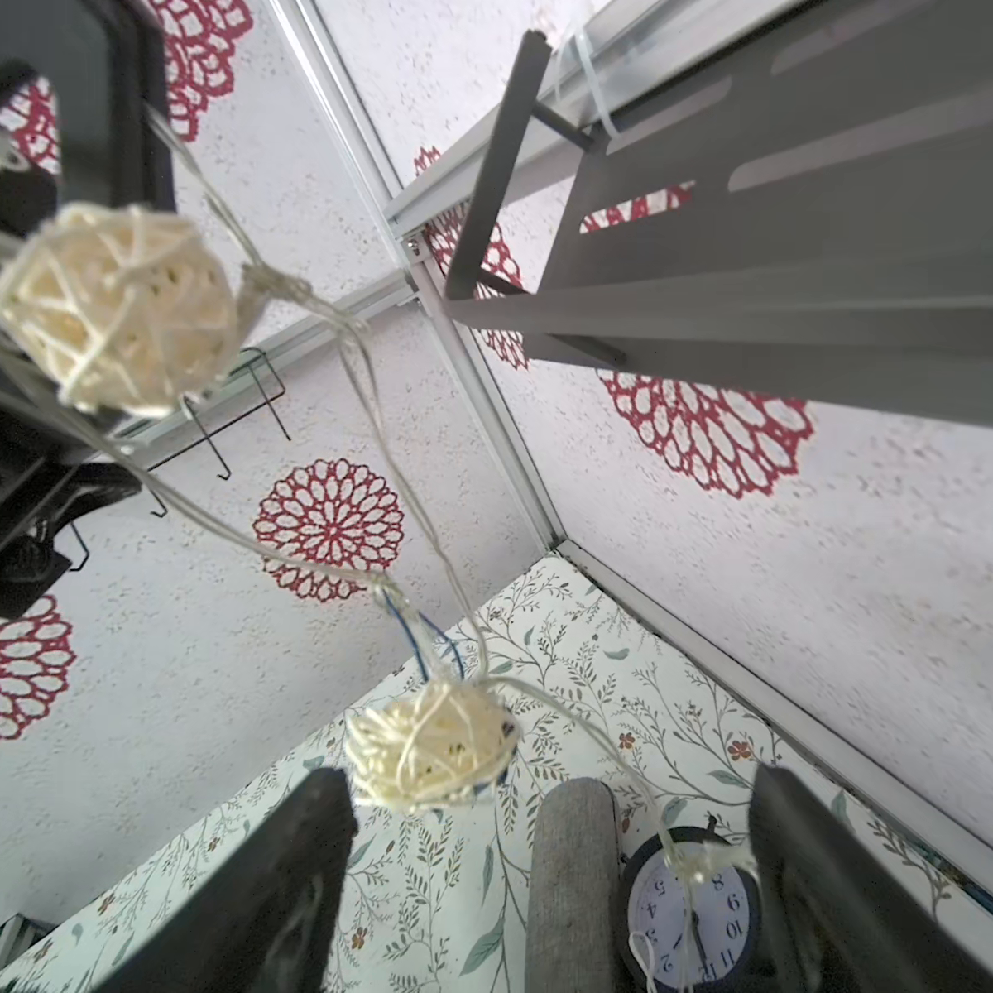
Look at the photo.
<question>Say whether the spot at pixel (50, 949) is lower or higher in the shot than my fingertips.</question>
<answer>In the shot, the spot at pixel (50, 949) appears lower than the fingertips.</answer>
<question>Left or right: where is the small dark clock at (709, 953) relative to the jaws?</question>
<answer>Right, judging by the image.</answer>
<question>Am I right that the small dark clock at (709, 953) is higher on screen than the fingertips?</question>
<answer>No.</answer>
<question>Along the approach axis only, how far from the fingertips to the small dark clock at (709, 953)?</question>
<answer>About 0.10 meters along the axis.</answer>
